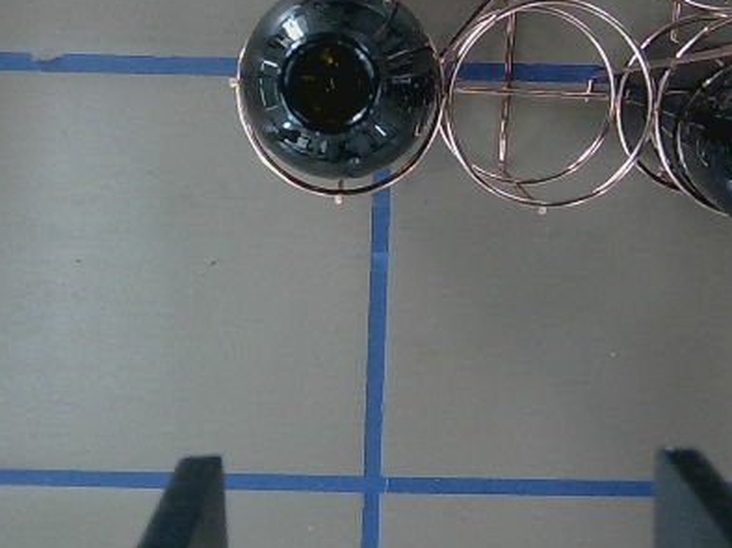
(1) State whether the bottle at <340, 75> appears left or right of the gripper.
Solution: left
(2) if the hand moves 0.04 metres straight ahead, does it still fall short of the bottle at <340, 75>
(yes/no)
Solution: yes
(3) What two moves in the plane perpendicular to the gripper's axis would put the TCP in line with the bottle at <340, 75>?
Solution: 0.020 metres to the left, then 0.076 metres up
